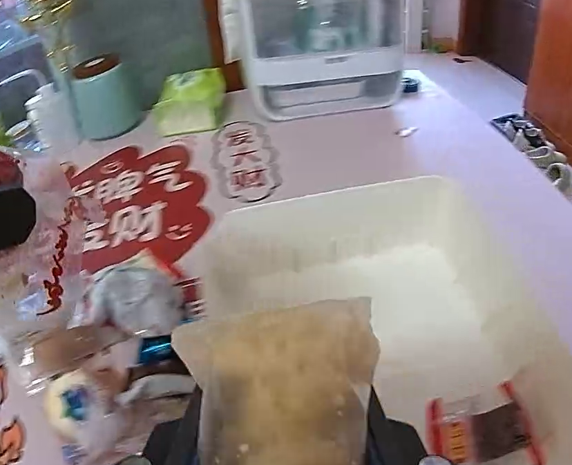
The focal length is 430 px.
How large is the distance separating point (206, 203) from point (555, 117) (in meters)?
2.036

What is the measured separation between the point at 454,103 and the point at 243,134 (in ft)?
1.239

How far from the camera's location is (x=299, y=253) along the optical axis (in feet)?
1.330

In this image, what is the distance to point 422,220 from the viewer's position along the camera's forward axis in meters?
0.410

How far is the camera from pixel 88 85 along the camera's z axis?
24.60 inches

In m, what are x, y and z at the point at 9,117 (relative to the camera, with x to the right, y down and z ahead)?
(-0.544, -0.244, 0.688)

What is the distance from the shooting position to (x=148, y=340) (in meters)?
0.358

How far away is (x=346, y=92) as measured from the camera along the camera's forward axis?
0.660 metres

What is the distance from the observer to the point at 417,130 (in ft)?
2.034

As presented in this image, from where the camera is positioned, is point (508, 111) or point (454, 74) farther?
point (454, 74)

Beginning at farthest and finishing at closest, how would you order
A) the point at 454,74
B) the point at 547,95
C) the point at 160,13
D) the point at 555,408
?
the point at 454,74
the point at 547,95
the point at 160,13
the point at 555,408

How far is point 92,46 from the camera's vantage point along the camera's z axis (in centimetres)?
69.6

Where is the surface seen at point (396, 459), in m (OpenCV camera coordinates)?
(0.024, 0.047, 0.078)

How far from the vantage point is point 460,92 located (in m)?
2.387

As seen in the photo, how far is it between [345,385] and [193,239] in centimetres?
39.5

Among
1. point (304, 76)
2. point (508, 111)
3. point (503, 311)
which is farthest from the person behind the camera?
point (508, 111)

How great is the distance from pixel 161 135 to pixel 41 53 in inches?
12.56

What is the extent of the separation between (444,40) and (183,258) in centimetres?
329.9

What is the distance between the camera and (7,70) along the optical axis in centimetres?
65.5

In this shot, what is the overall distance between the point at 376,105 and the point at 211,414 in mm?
656

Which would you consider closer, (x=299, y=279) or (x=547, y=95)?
(x=299, y=279)

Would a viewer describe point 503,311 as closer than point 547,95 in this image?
Yes

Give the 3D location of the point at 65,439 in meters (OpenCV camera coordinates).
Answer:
(-0.177, 0.160, 0.274)
